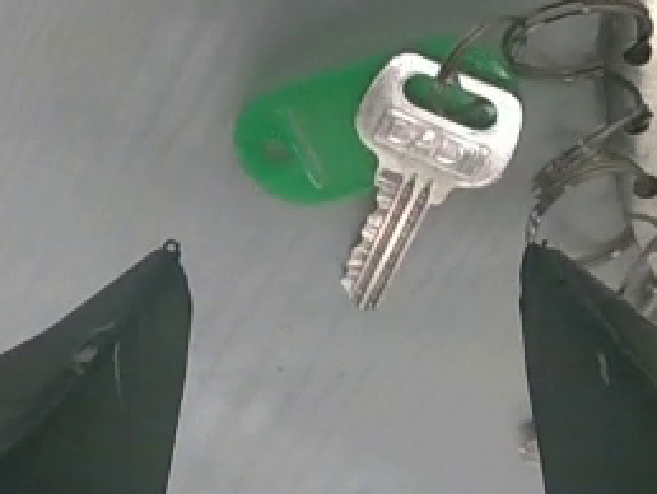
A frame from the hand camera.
Is the distance from the camera to the point at (508,487) greater than the distance to the point at (120,120)?
[A] No
[B] Yes
-> [B]
I'd like the distance from the camera to the point at (131,95).
[A] 6.5 in
[B] 9.4 in
-> [A]
Which of these is closer to the viewer: the point at (194,227) or the point at (589,406)?
[A] the point at (589,406)
[B] the point at (194,227)
-> [A]
Hey, which is nearer the camera, the point at (72,401) or the point at (281,329)?
[A] the point at (72,401)
[B] the point at (281,329)
-> [A]
